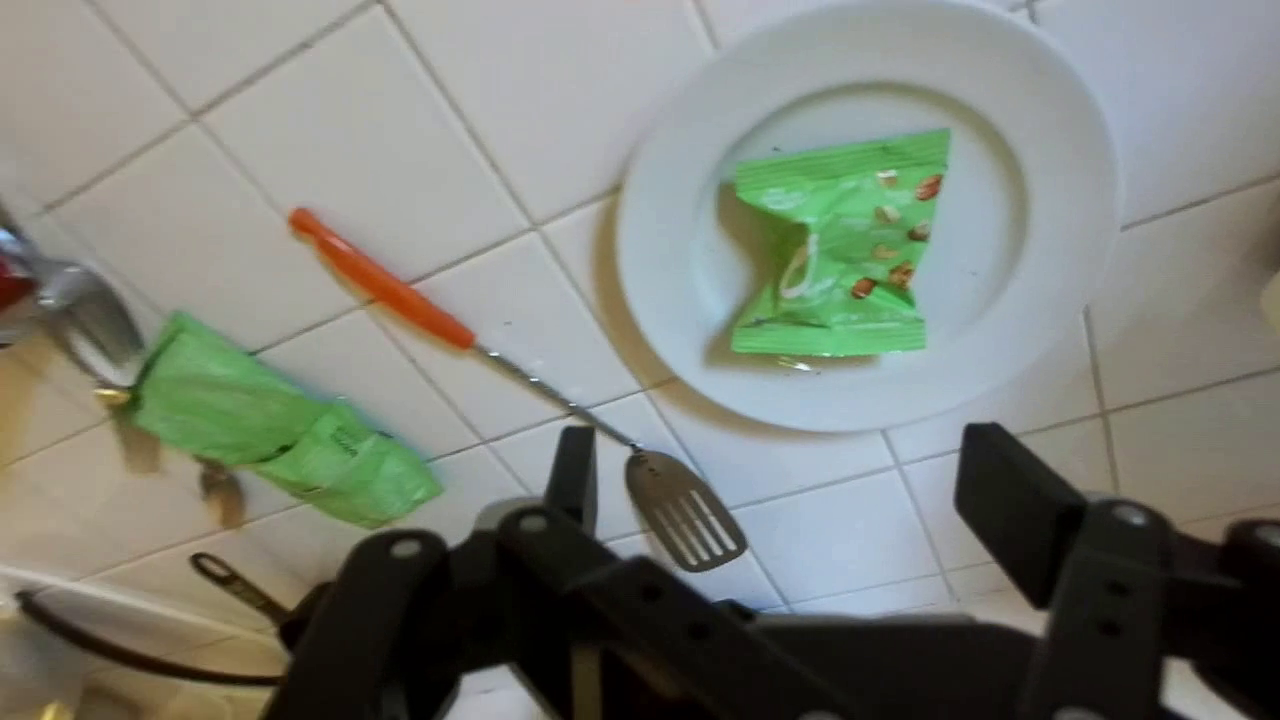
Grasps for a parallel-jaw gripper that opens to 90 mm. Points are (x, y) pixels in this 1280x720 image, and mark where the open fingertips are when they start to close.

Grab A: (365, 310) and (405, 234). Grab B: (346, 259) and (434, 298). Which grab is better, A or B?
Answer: A

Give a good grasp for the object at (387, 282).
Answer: [[370, 318], [422, 243]]

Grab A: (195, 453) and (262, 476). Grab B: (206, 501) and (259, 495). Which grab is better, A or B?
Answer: B

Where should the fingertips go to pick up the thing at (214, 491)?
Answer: [[191, 501], [272, 492]]

